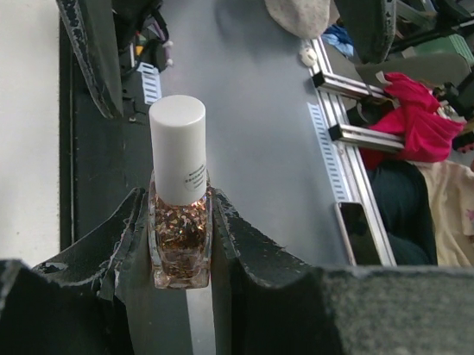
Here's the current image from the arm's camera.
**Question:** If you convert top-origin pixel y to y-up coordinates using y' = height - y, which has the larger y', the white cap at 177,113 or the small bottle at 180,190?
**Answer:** the white cap

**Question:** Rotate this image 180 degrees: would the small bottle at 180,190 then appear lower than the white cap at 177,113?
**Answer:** no

